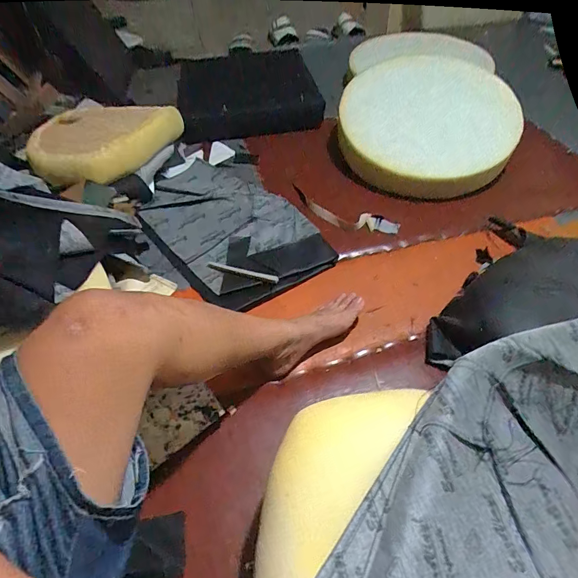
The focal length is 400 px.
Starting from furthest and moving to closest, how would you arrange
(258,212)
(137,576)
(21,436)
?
(258,212)
(137,576)
(21,436)

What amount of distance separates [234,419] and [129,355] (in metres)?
0.352

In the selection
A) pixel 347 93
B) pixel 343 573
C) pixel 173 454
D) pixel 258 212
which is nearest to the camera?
pixel 343 573

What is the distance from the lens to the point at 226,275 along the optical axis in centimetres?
90.5

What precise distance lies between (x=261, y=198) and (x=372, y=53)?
1.814ft

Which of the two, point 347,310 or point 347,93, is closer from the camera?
point 347,310

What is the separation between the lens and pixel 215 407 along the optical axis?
0.676m

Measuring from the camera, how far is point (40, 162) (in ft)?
3.685

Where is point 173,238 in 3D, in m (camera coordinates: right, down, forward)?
(-0.293, -0.128, 1.004)

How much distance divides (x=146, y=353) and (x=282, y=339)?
1.018 ft

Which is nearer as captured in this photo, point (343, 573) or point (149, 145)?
point (343, 573)

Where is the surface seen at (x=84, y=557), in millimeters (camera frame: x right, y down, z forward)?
(-182, 239, 353)

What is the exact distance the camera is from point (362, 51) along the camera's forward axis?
1.164 metres

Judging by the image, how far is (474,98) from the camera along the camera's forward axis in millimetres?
1052

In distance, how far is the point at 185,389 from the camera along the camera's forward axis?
0.662 meters

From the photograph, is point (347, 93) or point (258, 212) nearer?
point (258, 212)

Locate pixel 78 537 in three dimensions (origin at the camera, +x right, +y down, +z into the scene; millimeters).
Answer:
(-185, 219, 349)

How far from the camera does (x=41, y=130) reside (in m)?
1.004

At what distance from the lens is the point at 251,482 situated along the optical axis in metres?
0.657

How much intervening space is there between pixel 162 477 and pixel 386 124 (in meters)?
1.012

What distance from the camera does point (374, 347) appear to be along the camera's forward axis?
0.789 meters

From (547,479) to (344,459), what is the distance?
23.5cm

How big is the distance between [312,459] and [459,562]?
0.185 meters
